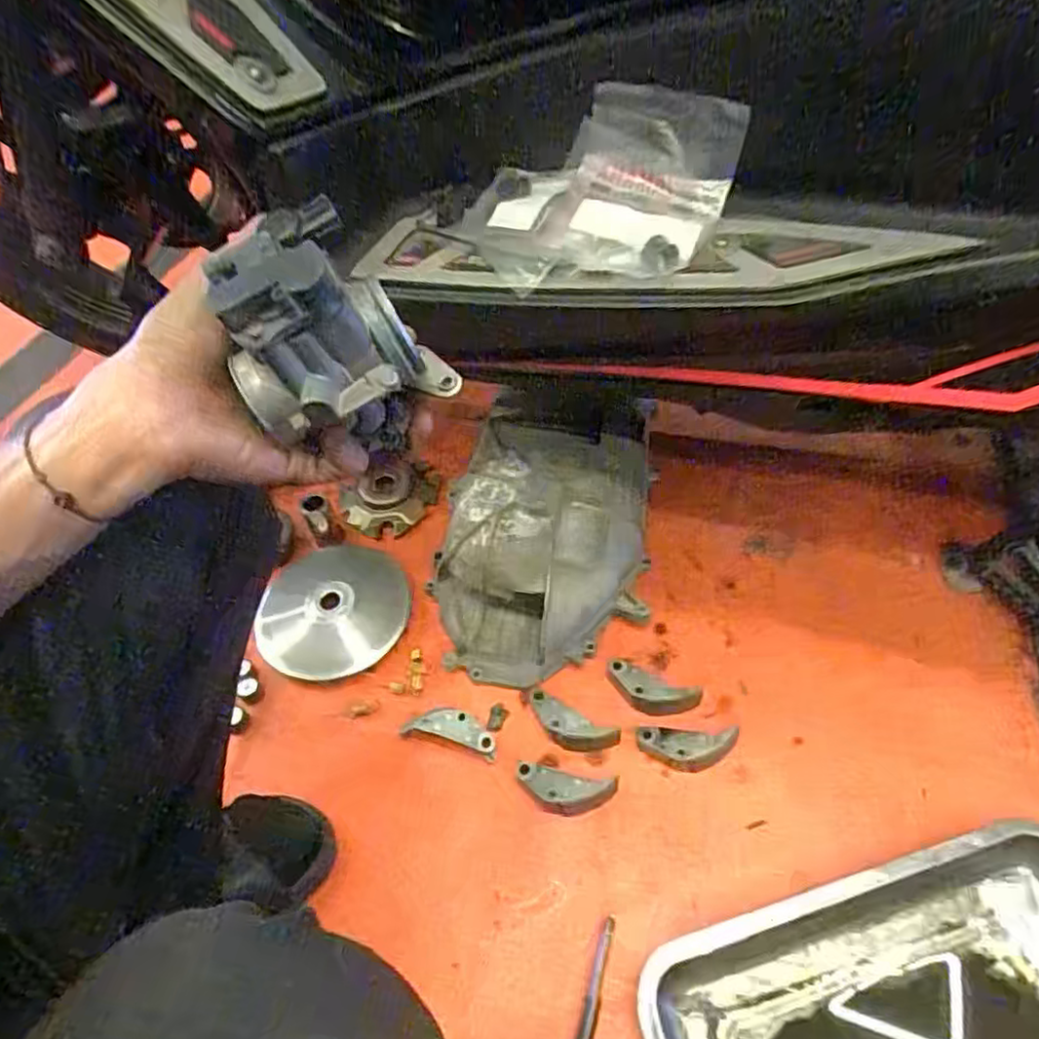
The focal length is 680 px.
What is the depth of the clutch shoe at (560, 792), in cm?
57.3
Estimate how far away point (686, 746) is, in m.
0.573
